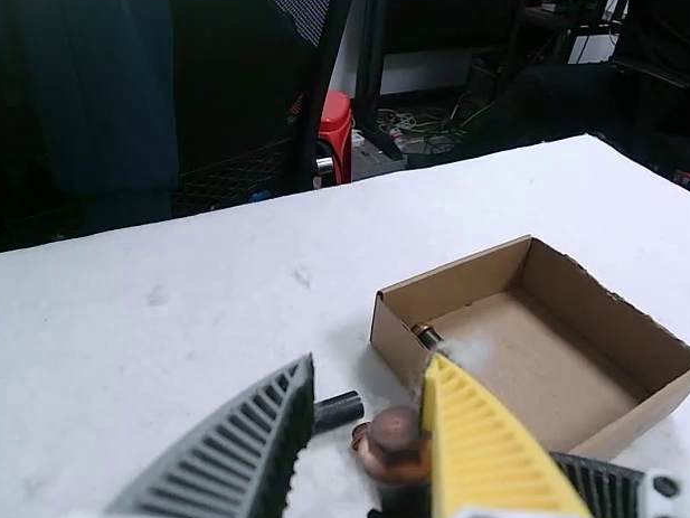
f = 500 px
Operator: Which one's nearer, the spot at pixel (97, 244) or the spot at pixel (296, 444)?
Robot: That would be the spot at pixel (296, 444).
Operator: Please tell me the depth of the spot at pixel (312, 301) as seen from the camera.
Robot: 392 mm.
Operator: Tell me if the spot at pixel (346, 217) is farther away than the spot at pixel (385, 312).
Robot: Yep.
